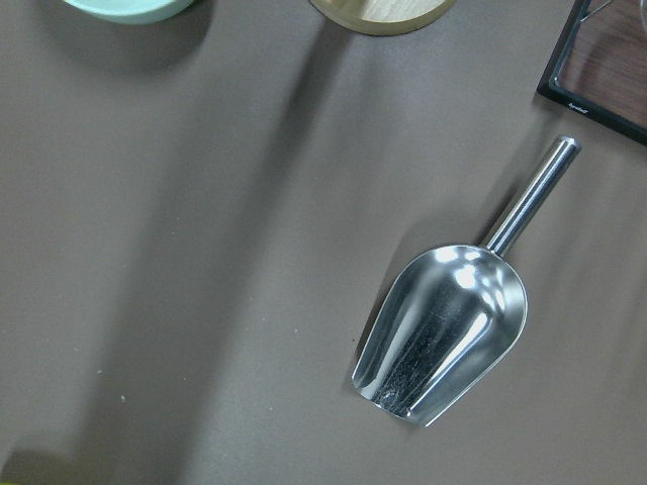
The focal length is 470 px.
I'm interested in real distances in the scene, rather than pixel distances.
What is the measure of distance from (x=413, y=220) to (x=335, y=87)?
121mm

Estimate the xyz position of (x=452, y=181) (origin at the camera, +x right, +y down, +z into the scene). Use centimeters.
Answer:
(10.1, -4.7, 37.0)

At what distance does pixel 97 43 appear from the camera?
35.2 cm

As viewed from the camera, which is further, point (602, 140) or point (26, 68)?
point (602, 140)

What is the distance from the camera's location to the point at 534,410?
0.378m

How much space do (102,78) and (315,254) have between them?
20.9 centimetres

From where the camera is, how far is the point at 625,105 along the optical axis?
1.217 ft

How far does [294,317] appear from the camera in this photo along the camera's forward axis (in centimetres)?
36.5

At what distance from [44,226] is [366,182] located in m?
0.247

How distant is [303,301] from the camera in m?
0.365

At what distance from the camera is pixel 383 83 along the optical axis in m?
0.366

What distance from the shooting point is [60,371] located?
355mm

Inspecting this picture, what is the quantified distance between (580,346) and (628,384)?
0.052m

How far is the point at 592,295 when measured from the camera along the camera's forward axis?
37.8 centimetres

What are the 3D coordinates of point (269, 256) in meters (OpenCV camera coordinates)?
(-0.043, 0.012, 0.363)

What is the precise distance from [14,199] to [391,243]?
288 millimetres

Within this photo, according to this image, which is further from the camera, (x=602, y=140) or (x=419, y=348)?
(x=602, y=140)

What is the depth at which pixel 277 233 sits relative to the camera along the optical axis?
14.29 inches

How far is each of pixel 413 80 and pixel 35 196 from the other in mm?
303

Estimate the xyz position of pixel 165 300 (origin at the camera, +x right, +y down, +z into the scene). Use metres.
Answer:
(-0.122, 0.046, 0.359)
